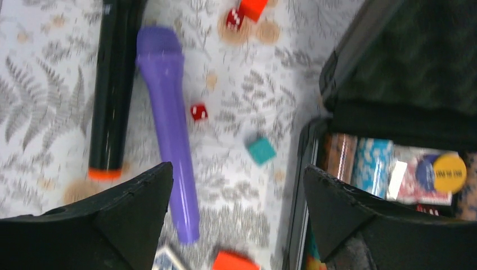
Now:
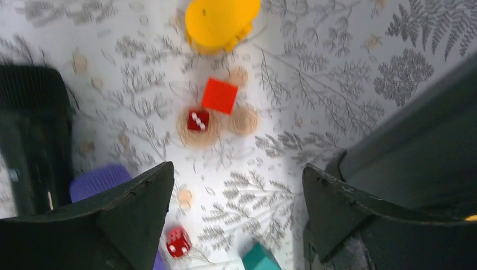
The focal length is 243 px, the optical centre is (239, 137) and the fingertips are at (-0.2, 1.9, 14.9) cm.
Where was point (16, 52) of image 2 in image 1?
out of view
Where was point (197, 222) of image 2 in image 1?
[216, 103]
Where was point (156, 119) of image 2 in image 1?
[204, 14]
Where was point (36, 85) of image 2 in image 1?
out of view
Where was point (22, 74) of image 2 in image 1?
out of view
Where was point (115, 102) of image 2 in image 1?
out of view
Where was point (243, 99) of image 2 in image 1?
[271, 15]
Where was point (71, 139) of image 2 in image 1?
[142, 15]
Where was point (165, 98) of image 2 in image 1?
[214, 1]
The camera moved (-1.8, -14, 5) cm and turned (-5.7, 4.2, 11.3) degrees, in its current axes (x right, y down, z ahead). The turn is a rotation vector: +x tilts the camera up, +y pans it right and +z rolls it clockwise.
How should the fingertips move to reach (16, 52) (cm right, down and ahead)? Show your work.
Same point in image 1: out of view, so can't triangulate
Depth ≈ 18.1 cm
Right of the camera ≈ -16.9 cm
Down from the camera ≈ -6.4 cm
Offset = (right, down, depth) - fingertips = (-16.9, -6.4, 18.1) - (-0.2, 1.9, 14.9) = (-16.7, -8.3, 3.2) cm
Would the fingertips close on that exact spot? no
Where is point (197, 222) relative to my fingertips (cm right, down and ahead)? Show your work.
Same point in image 1: (216, 103)
Lens distortion: small
With the camera's turn undone = (216, 103) rotated by (5.7, -4.2, -11.3) degrees = (189, 85)
Disparity in y = 85 - 222 = -137 px
Pixels from centre = 85 - 137 = -52 px
Depth = (focal length * move down - pixels from centre * move ahead) / disparity = (243 * (-14) - (-52) * 5) / (-137) = (-3402 - (-260)) / (-137) = -3142 / (-137) = 22.9 cm
Right of the camera = (x - centre x) * depth / focal length = (197 - 239) * 22.9 / 243 = -4.0 cm
Down from the camera = (y - centre y) * depth / focal length = (222 - 137) * 22.9 / 243 = 8.0 cm
Offset = (right, down, depth) - fingertips = (-4.0, 8.0, 22.9) - (-0.2, 1.9, 14.9) = (-3.8, 6.1, 8.0) cm
Would the fingertips close on that exact spot? no
